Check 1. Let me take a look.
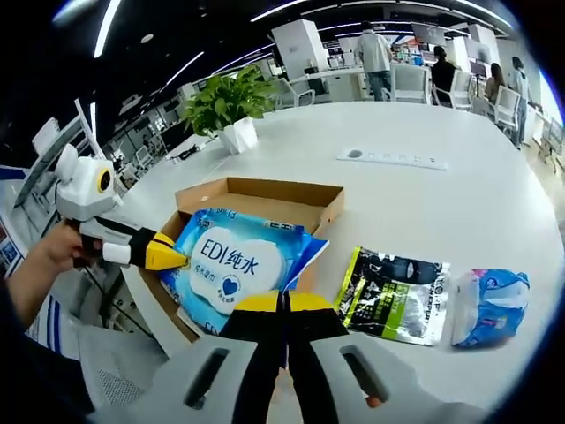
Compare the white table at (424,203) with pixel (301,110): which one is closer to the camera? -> The white table at (424,203)
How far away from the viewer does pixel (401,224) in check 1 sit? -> Approximately 265 mm
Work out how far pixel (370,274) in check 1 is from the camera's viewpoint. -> Approximately 229 mm
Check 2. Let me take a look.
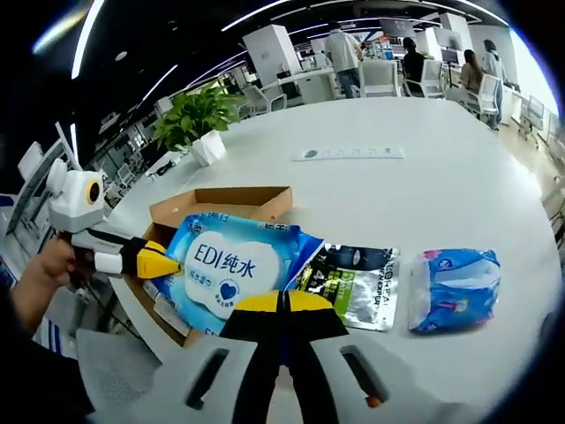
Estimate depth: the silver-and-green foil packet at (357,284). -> Approximately 220 mm
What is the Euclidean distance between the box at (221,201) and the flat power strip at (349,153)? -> Approximately 346 mm
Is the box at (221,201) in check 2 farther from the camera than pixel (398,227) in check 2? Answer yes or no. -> Yes
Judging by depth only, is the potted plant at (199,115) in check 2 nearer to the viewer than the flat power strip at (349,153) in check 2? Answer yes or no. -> No
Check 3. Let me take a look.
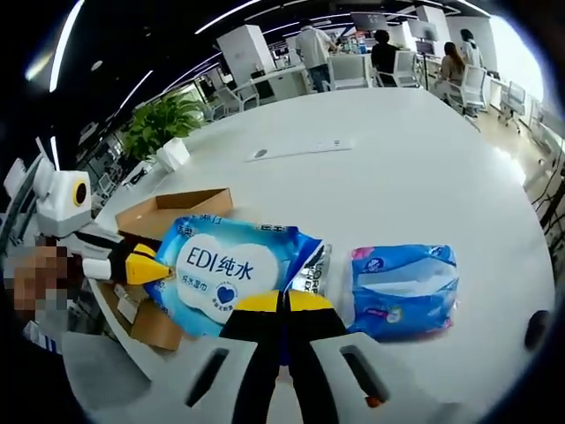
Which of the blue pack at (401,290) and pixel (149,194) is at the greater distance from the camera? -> Pixel (149,194)
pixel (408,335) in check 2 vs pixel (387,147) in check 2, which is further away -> Pixel (387,147) in check 2
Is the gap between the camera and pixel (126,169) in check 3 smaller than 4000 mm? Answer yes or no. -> Yes
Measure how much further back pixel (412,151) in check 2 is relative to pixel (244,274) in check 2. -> Approximately 226 mm
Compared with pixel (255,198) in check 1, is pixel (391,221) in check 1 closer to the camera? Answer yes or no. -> Yes
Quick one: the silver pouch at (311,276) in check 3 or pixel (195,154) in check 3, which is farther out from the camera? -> Pixel (195,154) in check 3
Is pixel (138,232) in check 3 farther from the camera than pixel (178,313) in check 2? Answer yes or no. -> Yes
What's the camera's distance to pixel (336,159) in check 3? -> Approximately 379 mm
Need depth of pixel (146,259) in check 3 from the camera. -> Approximately 144 mm
